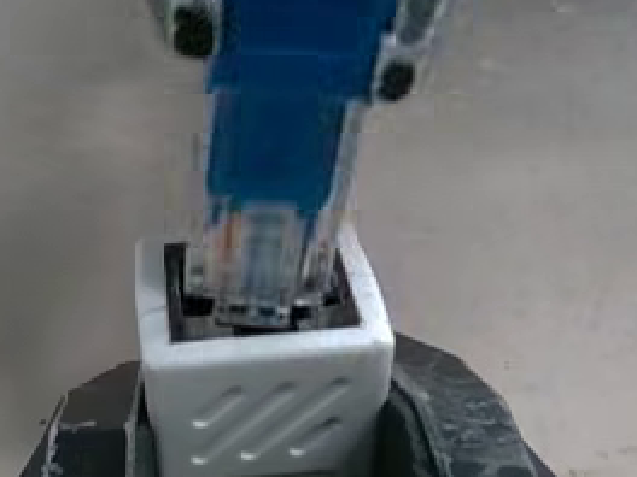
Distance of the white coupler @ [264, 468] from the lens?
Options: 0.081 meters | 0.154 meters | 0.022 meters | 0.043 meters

0.081 meters

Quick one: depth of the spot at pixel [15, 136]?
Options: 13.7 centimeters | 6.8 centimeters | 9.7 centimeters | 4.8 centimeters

13.7 centimeters

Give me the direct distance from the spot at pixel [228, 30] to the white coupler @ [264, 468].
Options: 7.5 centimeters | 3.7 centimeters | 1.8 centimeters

3.7 centimeters

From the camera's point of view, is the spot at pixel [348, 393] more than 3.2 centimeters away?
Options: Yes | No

Yes

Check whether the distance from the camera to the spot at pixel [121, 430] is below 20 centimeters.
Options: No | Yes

Yes

